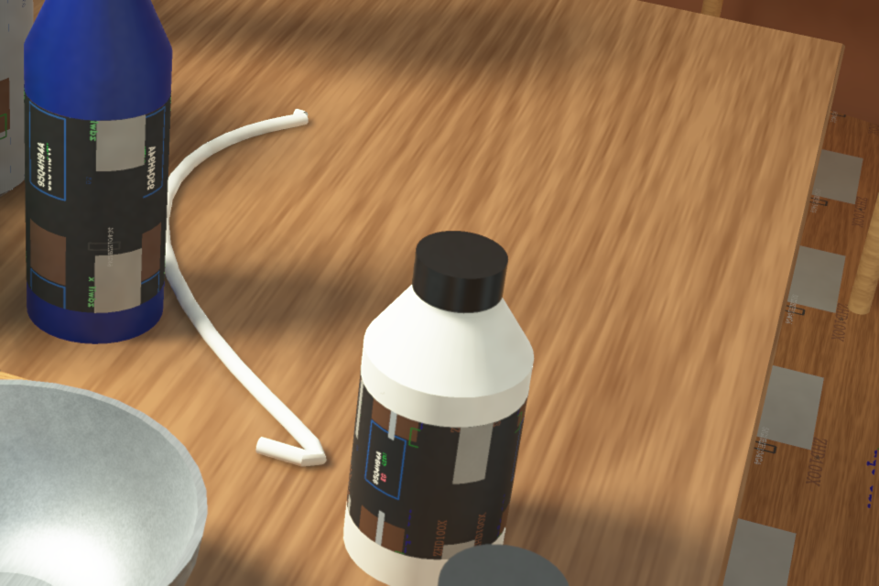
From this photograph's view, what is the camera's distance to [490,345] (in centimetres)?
57.4

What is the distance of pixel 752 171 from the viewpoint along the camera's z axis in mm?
914

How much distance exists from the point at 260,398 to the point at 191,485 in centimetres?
12.7

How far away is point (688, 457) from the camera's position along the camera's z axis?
0.697m

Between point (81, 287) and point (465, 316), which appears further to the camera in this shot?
point (81, 287)

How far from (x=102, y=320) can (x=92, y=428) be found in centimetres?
11.9

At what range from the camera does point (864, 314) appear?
7.433 ft

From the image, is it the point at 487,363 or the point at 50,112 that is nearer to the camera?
the point at 487,363

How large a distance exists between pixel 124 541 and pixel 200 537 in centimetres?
6.0

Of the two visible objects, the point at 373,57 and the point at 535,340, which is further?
the point at 373,57

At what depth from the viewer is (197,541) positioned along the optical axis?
0.540 metres

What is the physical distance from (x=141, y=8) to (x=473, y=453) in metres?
0.214

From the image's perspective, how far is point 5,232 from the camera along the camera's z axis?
30.81 inches

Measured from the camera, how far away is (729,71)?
101.9 centimetres

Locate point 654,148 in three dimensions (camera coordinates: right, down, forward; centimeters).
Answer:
(11.1, -7.5, 92.4)

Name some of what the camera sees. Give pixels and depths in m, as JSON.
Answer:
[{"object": "bottle", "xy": [438, 415], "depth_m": 0.574}]

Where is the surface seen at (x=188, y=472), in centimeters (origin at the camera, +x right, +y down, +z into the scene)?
(-8.0, 5.7, 57.0)

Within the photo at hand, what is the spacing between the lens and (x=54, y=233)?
2.274 feet
